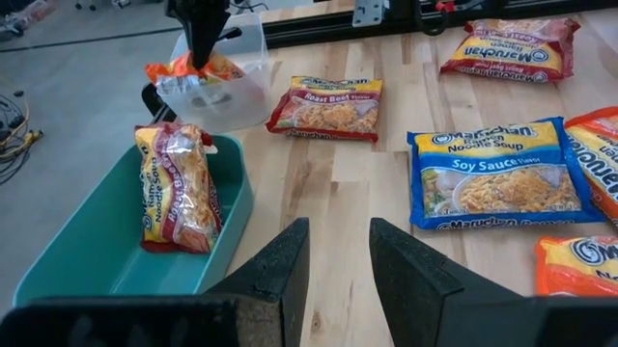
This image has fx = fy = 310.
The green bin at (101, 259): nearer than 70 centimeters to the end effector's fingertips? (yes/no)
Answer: Yes.
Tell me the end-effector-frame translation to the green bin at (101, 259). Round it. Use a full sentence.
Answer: Move the gripper 22 centimeters left, 13 centimeters down and 17 centimeters forward.
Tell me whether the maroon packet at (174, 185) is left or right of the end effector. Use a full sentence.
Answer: Relative to the gripper, the maroon packet at (174, 185) is on the left.
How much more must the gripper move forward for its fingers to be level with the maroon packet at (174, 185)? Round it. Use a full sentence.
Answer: Projected onto the approach axis, the distance from the fingertips to the maroon packet at (174, 185) comes to 19 centimeters.
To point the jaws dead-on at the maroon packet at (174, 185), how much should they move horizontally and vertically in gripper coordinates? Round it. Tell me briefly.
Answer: The gripper should go 15 centimeters left and 6 centimeters down.
